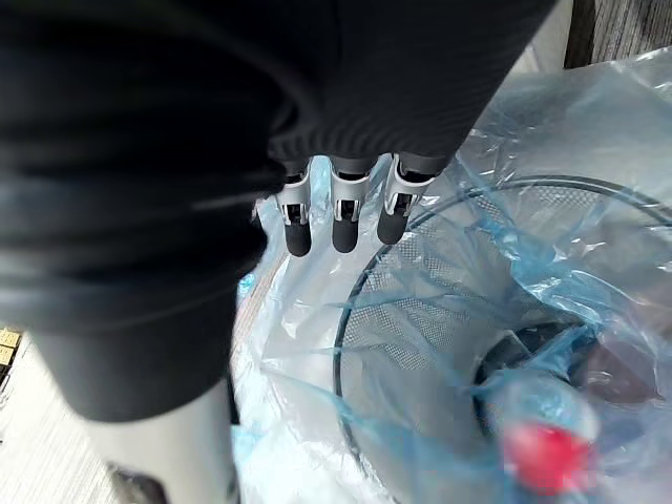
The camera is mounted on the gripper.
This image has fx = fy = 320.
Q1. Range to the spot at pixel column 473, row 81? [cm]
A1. approx. 7.4cm

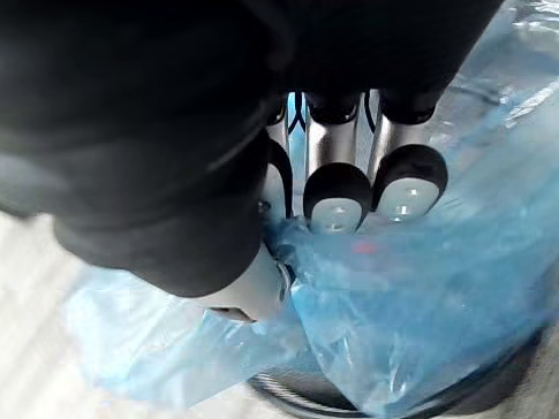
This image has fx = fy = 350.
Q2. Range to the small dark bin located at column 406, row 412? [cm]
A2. approx. 14.6cm

